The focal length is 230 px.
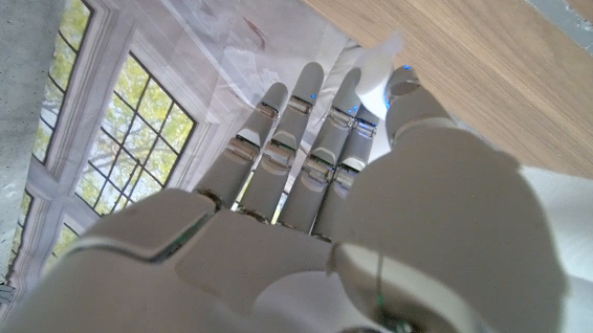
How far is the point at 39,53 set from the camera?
553 millimetres

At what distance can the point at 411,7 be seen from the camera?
0.916ft

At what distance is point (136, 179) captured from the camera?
0.477 m

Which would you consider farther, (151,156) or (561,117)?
(151,156)

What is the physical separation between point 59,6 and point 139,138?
0.357 m

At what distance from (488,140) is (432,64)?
23.5 cm

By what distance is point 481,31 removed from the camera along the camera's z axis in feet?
0.817

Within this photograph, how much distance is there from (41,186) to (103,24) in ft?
1.127

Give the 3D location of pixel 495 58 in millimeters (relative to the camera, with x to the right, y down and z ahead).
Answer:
(231, -116, 269)

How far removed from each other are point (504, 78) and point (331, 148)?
306 mm

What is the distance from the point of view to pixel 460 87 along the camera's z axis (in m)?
0.360

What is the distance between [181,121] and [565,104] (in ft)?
1.853

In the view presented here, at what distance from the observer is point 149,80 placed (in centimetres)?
44.6

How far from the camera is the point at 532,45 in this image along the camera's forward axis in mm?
226

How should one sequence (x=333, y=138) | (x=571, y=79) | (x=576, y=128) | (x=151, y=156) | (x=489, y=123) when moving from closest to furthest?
1. (x=333, y=138)
2. (x=571, y=79)
3. (x=576, y=128)
4. (x=489, y=123)
5. (x=151, y=156)

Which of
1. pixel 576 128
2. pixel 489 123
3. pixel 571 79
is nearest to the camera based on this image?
pixel 571 79

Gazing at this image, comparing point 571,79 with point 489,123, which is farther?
point 489,123

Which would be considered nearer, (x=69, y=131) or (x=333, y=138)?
(x=333, y=138)

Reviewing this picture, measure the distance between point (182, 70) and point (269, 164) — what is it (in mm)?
414

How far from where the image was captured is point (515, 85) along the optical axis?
0.285 meters

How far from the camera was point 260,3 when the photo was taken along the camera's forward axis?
1.397 feet

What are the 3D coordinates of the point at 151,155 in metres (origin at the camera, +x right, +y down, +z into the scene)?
(-0.286, -0.019, 0.468)

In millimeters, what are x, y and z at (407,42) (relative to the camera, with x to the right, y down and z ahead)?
(162, -167, 342)
